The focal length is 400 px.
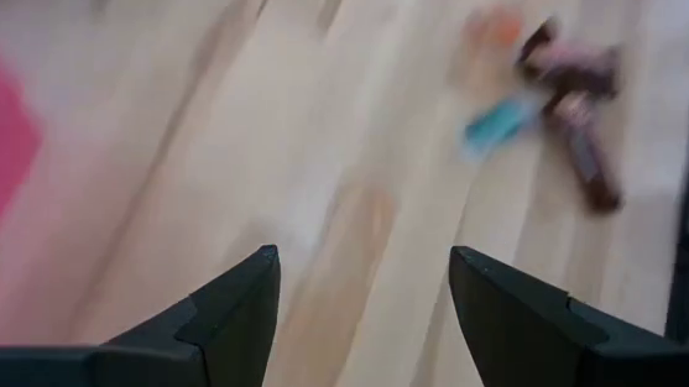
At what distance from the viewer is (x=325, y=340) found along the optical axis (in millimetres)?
231

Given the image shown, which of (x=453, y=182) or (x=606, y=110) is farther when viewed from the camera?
(x=606, y=110)

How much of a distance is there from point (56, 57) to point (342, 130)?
0.166 metres

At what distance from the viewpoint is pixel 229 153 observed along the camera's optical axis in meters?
0.232

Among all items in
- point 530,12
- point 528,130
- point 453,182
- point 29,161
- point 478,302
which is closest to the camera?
point 478,302

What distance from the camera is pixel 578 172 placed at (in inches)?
11.86

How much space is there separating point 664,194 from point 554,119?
0.125 m

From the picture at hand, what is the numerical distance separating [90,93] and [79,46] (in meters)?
0.028

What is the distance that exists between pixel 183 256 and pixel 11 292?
0.081 metres

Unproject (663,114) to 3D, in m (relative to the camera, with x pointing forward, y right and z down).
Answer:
(0.348, 0.271, -0.067)

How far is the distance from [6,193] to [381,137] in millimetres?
209

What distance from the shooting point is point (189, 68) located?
23.3cm

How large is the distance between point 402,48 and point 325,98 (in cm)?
7.0

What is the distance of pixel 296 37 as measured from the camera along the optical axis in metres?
0.257

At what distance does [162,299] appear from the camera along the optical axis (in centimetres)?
20.9

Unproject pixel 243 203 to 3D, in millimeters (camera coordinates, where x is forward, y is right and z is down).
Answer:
(229, -59, 6)

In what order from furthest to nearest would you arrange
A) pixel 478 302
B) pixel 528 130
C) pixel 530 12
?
1. pixel 530 12
2. pixel 528 130
3. pixel 478 302

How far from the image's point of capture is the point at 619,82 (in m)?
0.339

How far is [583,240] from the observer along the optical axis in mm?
299

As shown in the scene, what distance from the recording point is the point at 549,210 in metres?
0.294

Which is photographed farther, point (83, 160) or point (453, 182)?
point (453, 182)

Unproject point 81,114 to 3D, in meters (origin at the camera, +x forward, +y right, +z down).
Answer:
(0.211, -0.143, -0.043)

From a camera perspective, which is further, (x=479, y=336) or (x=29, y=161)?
(x=29, y=161)
